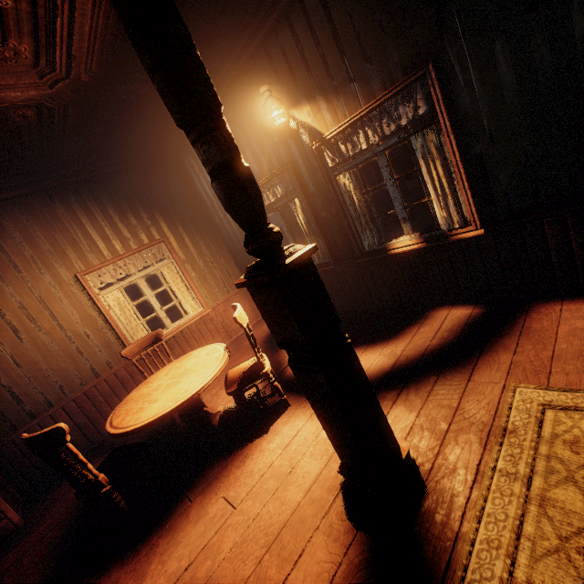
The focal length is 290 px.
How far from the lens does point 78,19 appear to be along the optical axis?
7.78 ft

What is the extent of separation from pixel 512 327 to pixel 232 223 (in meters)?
4.81

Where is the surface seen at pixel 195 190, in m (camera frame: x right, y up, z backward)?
(-1.99, 2.10, -6.02)

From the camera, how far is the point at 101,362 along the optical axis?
4.71 metres

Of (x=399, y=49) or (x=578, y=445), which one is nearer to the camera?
(x=578, y=445)

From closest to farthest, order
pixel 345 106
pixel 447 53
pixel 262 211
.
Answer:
pixel 262 211
pixel 447 53
pixel 345 106

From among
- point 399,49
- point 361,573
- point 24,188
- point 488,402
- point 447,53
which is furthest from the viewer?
point 24,188

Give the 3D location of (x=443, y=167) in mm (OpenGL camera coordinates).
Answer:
(1509, 1245, -2918)

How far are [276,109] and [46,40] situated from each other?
2.20 metres

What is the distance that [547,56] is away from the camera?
2.17m

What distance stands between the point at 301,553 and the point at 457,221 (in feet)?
10.4

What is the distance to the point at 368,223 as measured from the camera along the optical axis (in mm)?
3783

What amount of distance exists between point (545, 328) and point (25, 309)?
626 centimetres

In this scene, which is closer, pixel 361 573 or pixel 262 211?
pixel 262 211

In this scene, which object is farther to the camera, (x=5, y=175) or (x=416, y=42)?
(x=5, y=175)

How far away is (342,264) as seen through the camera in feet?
14.5

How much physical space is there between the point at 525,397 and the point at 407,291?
6.69 ft

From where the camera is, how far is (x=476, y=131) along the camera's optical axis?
104 inches

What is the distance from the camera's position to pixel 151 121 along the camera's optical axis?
4469mm

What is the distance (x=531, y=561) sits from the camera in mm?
1305

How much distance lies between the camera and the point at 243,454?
284 centimetres

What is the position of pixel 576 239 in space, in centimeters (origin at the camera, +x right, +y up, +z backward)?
(248, 46, -255)

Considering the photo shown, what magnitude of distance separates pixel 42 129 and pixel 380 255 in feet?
14.2
